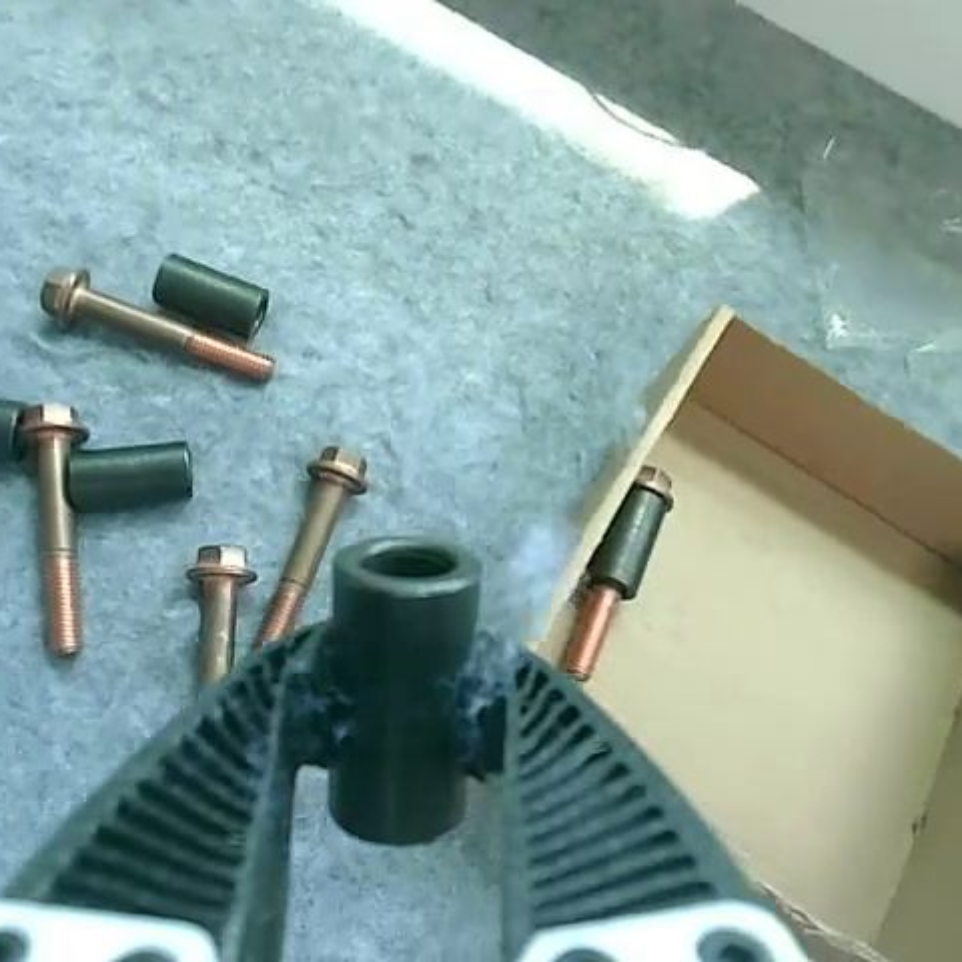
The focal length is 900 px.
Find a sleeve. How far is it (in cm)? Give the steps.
Location: (405, 604)
Edges: (394, 845), (408, 536)
Apparent size = sqrt((408 - 394)**2 + (845 - 536)**2) = 309 px
Real size ~ 3.8 cm
Distance from the camera = focal length * real size / apparent size = 900 * 3.8 / 309 = 11.1 cm
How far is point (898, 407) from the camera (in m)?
0.357
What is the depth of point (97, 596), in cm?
26.6
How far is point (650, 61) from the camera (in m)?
0.401
